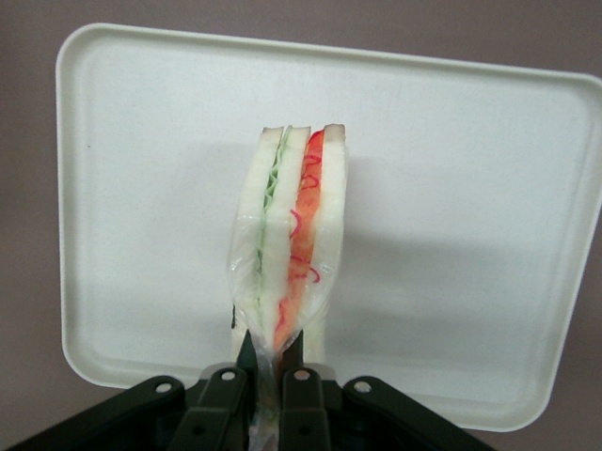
Operator: Find the distance between the spot at pixel (385, 389) and the camera. (Unit: mm)
Robot: 109 millimetres
Operator: Guess how far the spot at pixel (282, 324) is from the lens. (Unit: mm)
Robot: 144 millimetres
Operator: Distance, the spot at pixel (31, 93) to the spot at pixel (385, 389)? (Unit: mm)
Robot: 304 millimetres
Operator: Depth estimate for the spot at pixel (39, 410), please. (Unit: mm)
Robot: 308 millimetres
Operator: Please report the distance between the lens and the spot at pixel (387, 257). (Unit: mm)
Robot: 272 millimetres
Operator: depth from camera for the spot at pixel (443, 104)
(Unit: mm)
Robot: 250 millimetres
Operator: the depth at the spot at pixel (577, 319)? (Unit: mm)
Robot: 276 millimetres
